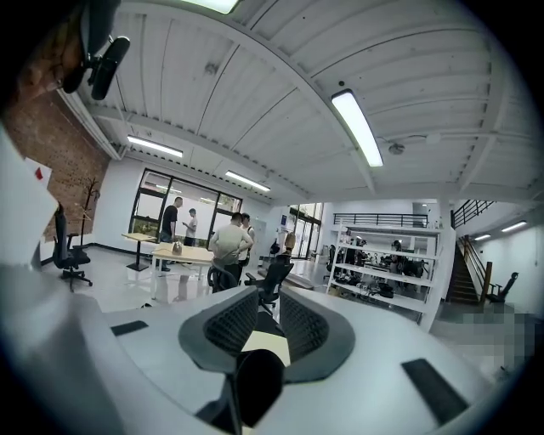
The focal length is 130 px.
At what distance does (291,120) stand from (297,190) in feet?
7.67

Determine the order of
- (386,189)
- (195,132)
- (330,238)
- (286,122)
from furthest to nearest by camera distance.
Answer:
(330,238)
(386,189)
(195,132)
(286,122)

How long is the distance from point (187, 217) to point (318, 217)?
17.464 ft

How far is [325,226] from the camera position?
5733 mm

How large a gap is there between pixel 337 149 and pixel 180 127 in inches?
110.83

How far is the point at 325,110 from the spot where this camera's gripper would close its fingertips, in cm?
167.3

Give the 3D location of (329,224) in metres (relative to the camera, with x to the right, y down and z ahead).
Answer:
(2.889, 0.074, 5.832)

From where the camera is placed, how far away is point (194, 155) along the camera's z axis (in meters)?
2.77

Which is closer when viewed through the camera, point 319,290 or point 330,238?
point 319,290

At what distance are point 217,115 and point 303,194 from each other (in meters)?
3.09

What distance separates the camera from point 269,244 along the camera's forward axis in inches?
215.83

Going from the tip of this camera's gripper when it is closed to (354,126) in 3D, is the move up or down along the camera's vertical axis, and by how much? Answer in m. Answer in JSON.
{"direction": "up", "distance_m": 1.034}

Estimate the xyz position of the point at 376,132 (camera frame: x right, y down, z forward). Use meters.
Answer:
(1.455, -1.240, 1.230)

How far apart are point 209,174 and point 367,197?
15.347 feet

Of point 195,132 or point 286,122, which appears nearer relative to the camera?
point 286,122

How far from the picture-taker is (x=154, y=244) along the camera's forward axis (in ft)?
10.59

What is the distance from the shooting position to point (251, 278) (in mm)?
2060

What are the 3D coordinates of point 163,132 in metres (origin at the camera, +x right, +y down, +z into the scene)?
(-1.884, -1.633, 1.627)

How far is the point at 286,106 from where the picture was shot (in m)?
1.28

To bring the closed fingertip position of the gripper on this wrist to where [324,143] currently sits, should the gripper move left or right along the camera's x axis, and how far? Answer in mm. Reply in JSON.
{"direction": "right", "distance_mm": 894}

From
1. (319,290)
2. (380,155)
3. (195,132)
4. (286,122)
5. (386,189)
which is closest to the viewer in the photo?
(380,155)

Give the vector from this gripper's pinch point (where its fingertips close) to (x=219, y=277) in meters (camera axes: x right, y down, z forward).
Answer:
(-0.319, 0.306, 0.681)

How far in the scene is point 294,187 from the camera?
11.857 ft

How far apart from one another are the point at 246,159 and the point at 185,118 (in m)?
1.44

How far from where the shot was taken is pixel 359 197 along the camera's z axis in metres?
2.84

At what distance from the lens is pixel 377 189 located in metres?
2.48

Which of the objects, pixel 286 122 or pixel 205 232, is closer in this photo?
pixel 286 122
